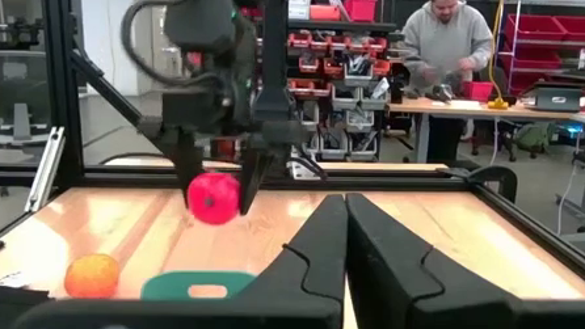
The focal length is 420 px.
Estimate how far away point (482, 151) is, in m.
3.58
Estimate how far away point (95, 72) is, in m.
0.70
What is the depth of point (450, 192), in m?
0.77
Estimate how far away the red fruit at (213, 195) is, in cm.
43.6
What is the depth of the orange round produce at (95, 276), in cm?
39.6
